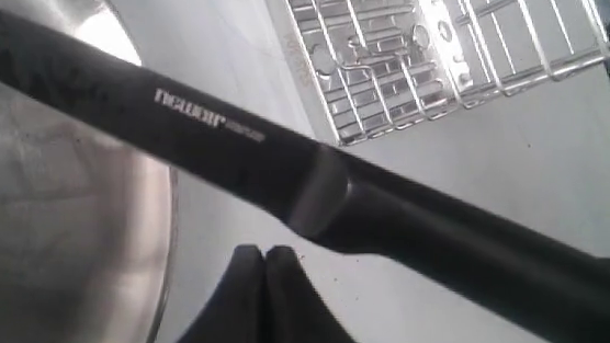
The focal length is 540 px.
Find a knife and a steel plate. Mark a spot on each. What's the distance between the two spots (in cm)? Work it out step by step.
Knife: at (342, 203), depth ≈ 11.9 cm
Steel plate: at (41, 220), depth ≈ 20.5 cm
Gap in the image plane ≈ 10.2 cm
Depth gap = 20.5 − 11.9 = 8.6 cm
Distance = √(gap in the image plane² + depth gap²) = √(10.2² + 8.6²) = 13.3 cm
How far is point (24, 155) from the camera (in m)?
0.208
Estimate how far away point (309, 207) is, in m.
0.123
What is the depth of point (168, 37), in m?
0.264
